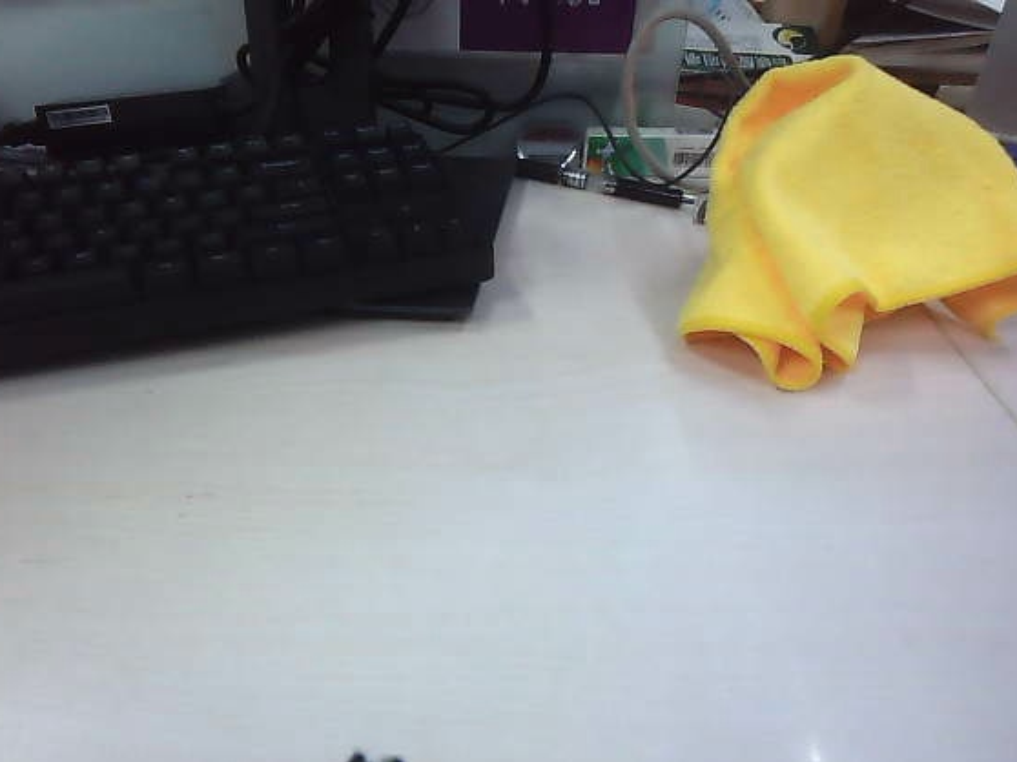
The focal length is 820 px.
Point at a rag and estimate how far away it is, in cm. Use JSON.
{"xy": [850, 212], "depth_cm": 37.4}
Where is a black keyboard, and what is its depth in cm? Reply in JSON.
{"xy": [132, 237], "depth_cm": 39.4}
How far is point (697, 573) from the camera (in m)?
0.281
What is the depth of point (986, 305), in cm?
38.9
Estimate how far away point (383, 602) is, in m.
0.272
